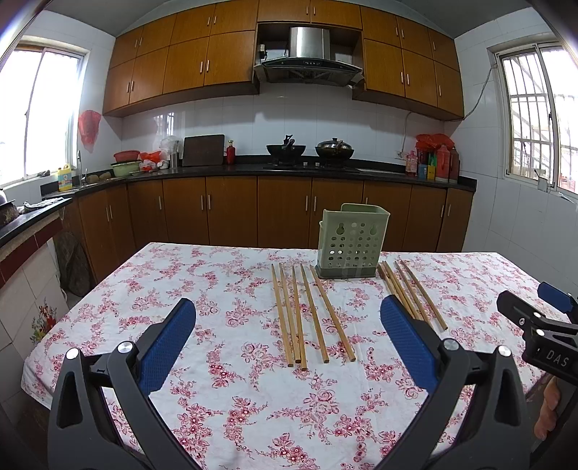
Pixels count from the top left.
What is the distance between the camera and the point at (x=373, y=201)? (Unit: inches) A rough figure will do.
~62 in.

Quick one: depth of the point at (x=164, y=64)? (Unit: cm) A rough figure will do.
~132 cm.

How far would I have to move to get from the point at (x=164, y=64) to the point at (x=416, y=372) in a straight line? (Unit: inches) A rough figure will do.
~92 in.

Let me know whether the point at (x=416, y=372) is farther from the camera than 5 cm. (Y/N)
Y.

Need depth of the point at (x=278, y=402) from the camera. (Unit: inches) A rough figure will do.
~8 in.

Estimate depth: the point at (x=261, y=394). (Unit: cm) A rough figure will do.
~20 cm.

